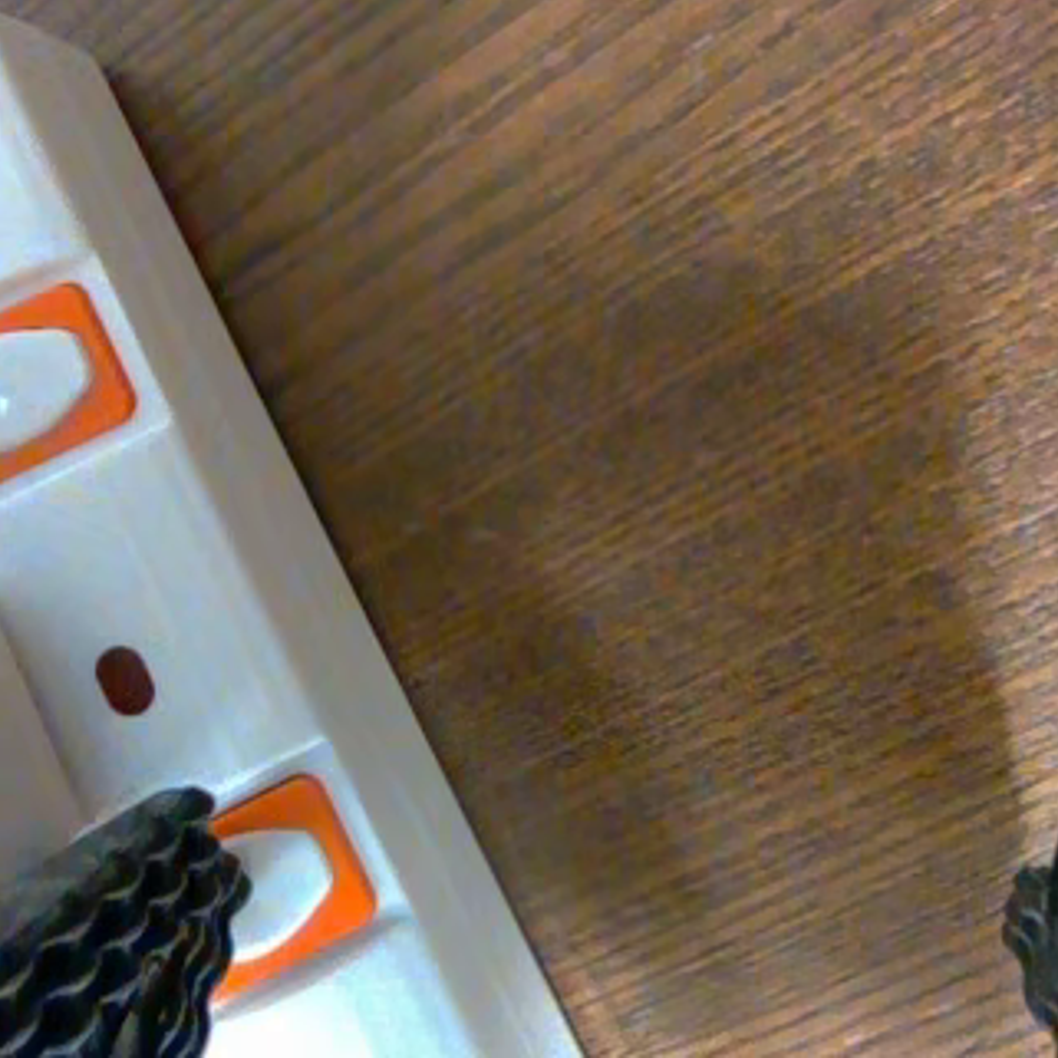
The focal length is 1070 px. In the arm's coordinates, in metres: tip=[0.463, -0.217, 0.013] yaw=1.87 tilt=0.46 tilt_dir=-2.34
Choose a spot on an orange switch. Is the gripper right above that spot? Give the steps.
Orange switch: pixel (308, 908)
Going straight down, the gripper lands at: (686, 777)
Error right in the picture ≈ -0.031 m
Error up in the picture ≈ -0.006 m
Picture right, in the arm's axes = (cos(yaw), sin(yaw)) = (cos(1.87), sin(1.87)) = (-0.295, 0.956)
Picture up, in the arm's axes = (-sin(yaw), cos(yaw)) = (-0.956, -0.295)
Move = error right * picture right + error up * picture up = -0.031 * (-0.295, 0.956) + (-0.006) * (-0.956, -0.295) = (0.015, -0.028) m
Target = tip + move = (0.463, -0.217) + (0.015, -0.028) = (0.478, -0.245) m
Length of the move = sqrt(0.015^2 + (-0.028)^2) = 0.032 m
Lined up (within 0.02 m)? 0.032 >= 0.02, so no
